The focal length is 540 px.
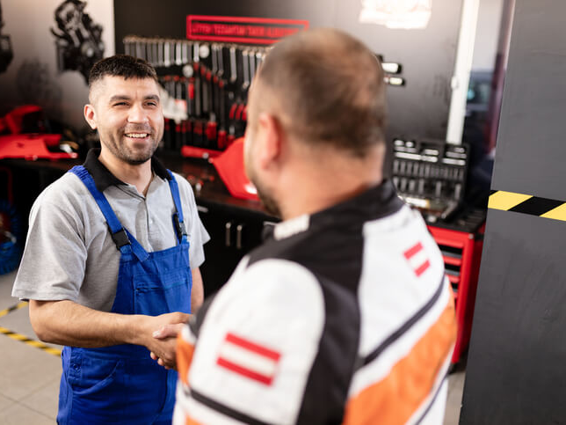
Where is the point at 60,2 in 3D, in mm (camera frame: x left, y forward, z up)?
(2093, 5089, 1975)

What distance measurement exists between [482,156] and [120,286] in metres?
2.86

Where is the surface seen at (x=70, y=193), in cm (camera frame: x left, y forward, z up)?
(61, 156, 6)

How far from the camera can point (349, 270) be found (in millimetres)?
675

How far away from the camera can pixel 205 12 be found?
4.38m

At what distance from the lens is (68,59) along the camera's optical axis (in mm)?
5143

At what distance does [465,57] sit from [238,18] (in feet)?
5.85

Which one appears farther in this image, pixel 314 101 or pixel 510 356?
pixel 510 356

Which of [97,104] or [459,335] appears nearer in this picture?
[97,104]

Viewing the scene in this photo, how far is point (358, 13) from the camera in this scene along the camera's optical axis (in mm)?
3744

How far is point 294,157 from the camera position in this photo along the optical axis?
2.43 ft

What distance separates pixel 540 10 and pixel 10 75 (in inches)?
203

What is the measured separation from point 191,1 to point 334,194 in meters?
4.15

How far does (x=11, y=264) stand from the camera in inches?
181

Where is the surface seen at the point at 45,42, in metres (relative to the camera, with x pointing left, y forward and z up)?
(2.30, 5.25, 1.64)

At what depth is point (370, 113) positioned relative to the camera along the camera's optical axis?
73 cm

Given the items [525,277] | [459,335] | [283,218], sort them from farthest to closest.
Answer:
[459,335]
[525,277]
[283,218]

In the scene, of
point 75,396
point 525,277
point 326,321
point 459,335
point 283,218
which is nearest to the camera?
point 326,321

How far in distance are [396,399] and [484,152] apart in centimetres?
328

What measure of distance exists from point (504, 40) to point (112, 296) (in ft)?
9.92

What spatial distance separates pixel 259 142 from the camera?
2.49ft

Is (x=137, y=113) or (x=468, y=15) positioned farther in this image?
(x=468, y=15)

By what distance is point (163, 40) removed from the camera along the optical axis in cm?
457
